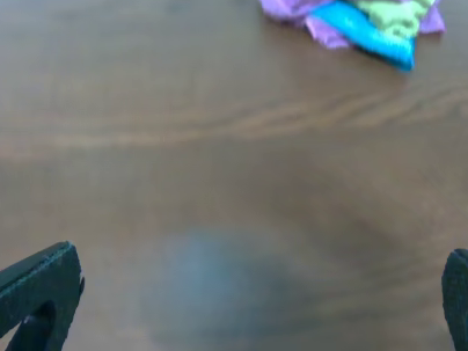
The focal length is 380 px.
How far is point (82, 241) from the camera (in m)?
0.26
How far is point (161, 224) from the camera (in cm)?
26.8
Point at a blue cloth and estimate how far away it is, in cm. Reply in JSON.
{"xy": [348, 20], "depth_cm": 42.6}
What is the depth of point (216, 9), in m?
0.50
